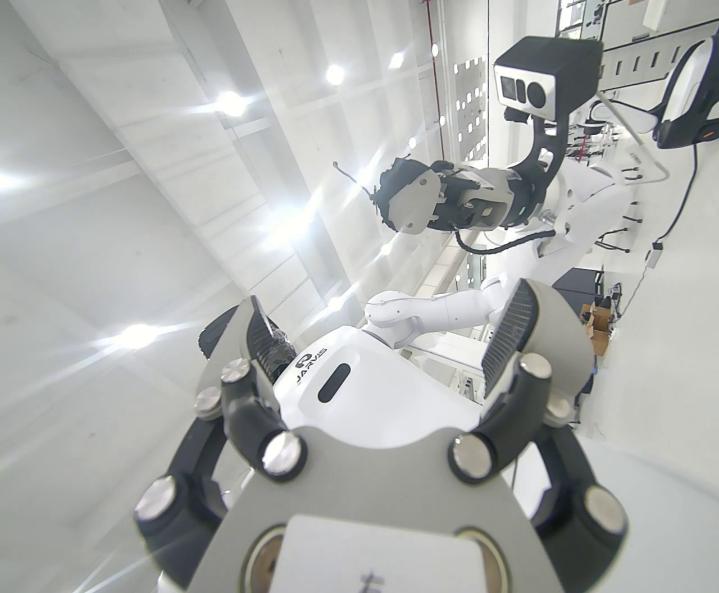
What depth does the camera see point (146, 406) at, in m? Use a full sentence.
Answer:
The camera is separated from point (146, 406) by 2.54 m.
In this picture, how far from the camera is point (105, 542), in m? Use a full sentence.
Answer:
Judging by eye, point (105, 542) is 2.36 m from the camera.
Point (517, 448) — depth, in m? Use a full sentence.
Answer:
Relative to the camera, point (517, 448) sits at a depth of 0.06 m.
Of point (461, 445) and point (464, 106), which is a longer way from the camera? Use a full sentence.
Answer:
Comparing point (464, 106) and point (461, 445), the more distant object is point (464, 106).
camera to point (427, 48) distance pls
(Unit: m) Use a full sentence.
Answer:
Point (427, 48) lies at roughly 5.22 m from the camera.
Is it more than 1 m from the camera to point (185, 105)?
Answer:
Yes.
